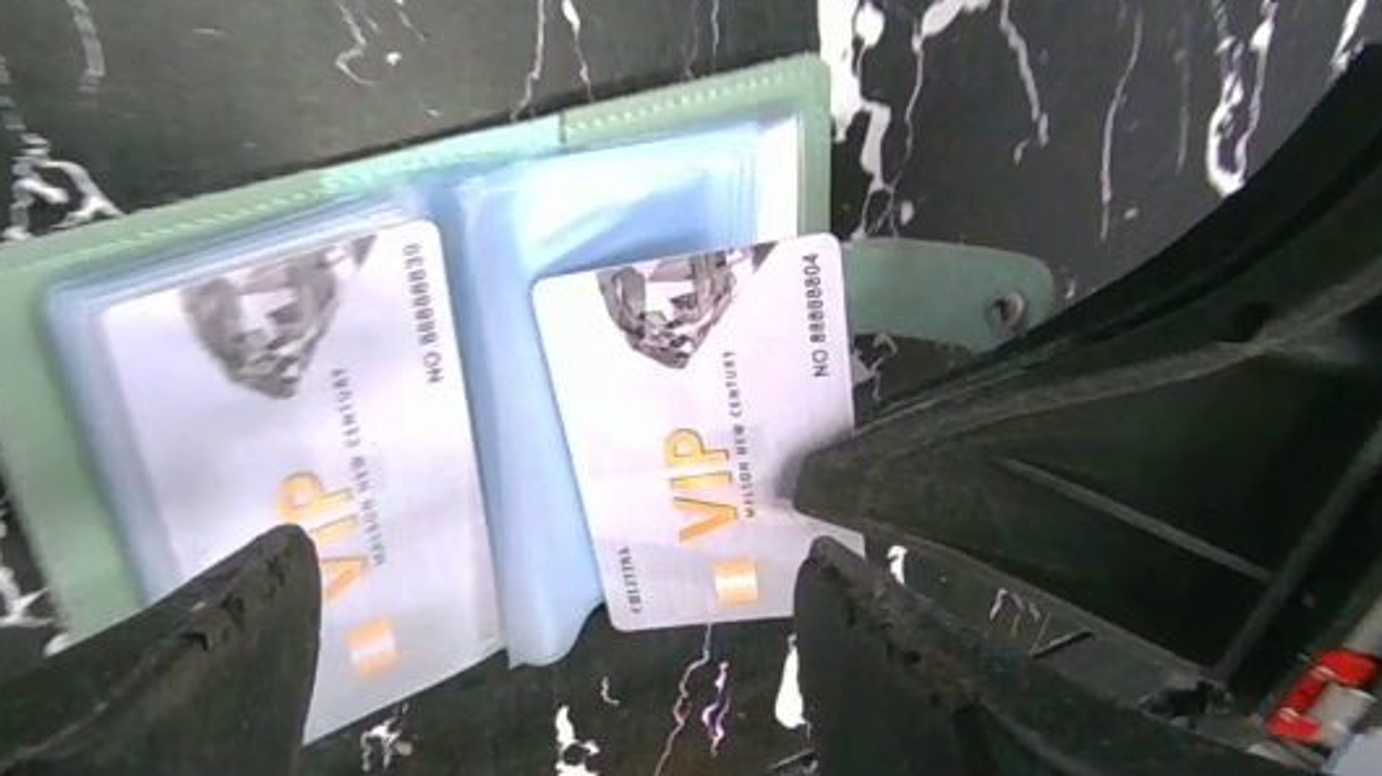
Find the true width of the pale credit card at (693,340).
A. 2.6 centimetres B. 5.3 centimetres C. 11.0 centimetres
B. 5.3 centimetres
Estimate the distance from the camera to the pale credit card at (693,340).
A. 11.3 centimetres B. 20.4 centimetres
B. 20.4 centimetres
